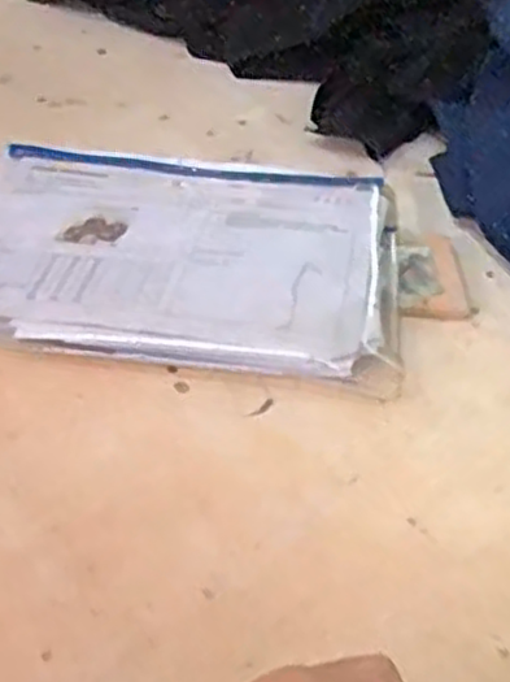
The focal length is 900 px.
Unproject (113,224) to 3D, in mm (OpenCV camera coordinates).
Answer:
(-105, -87, 661)

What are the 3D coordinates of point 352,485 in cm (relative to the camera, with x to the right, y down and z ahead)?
(5.4, 8.0, 50.8)

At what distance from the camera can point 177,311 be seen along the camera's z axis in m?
0.586

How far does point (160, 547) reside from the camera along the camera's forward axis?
18.02 inches

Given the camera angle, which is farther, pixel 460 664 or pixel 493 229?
pixel 493 229

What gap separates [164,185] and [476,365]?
28.2 centimetres

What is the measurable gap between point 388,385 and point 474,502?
0.092 m

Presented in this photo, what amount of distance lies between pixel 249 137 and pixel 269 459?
0.404m

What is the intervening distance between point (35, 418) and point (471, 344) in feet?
0.951

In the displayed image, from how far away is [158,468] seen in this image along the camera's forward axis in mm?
495

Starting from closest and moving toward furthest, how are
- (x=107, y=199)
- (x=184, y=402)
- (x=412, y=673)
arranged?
1. (x=412, y=673)
2. (x=184, y=402)
3. (x=107, y=199)

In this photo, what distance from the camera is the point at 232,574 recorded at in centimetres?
45.4

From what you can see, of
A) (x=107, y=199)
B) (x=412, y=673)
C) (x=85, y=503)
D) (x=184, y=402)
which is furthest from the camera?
(x=107, y=199)

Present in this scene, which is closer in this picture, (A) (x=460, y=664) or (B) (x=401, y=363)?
(A) (x=460, y=664)

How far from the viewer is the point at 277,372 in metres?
0.558

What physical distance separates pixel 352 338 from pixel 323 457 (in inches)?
3.51

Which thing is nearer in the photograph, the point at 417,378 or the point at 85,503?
the point at 85,503

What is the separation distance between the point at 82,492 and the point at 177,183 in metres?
0.309

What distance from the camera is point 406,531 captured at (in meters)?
0.487

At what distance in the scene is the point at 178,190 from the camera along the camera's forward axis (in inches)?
27.44

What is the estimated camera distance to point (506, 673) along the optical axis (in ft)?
1.410

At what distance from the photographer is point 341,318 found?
0.582m

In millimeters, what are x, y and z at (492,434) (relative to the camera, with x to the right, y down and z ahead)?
(142, 55, 542)
